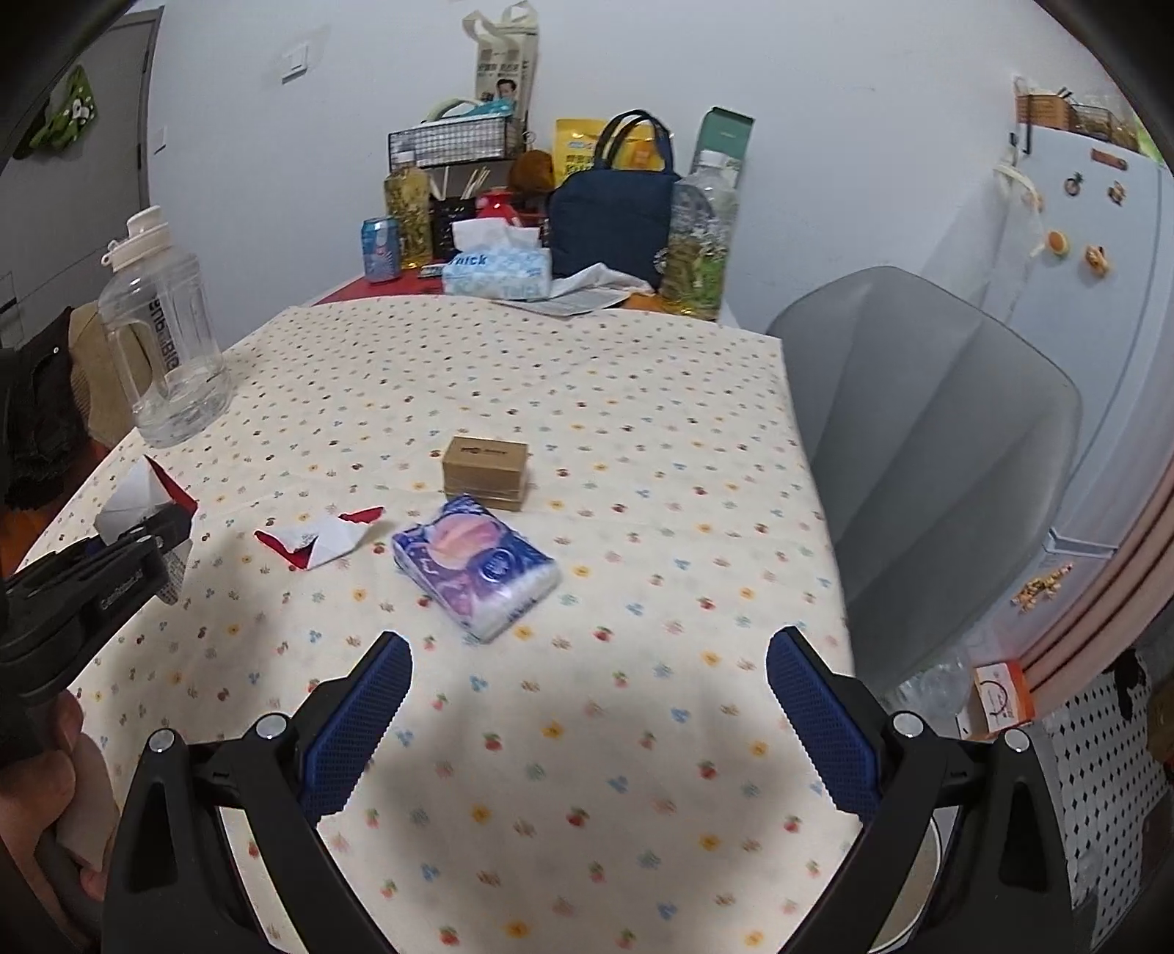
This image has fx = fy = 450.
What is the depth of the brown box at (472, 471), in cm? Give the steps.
Physical span: about 4.9 cm
Opposite edges: (442, 468), (528, 478)
Span in pixels = sqrt((528 - 442)^2 + (478 - 468)^2) = 87 px
Distance from the camera = focal length * physical span / span in pixels = 450 * 4.9 / 87 = 25.3 cm
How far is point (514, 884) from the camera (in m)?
0.119
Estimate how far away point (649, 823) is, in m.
0.141
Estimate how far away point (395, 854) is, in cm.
12.1
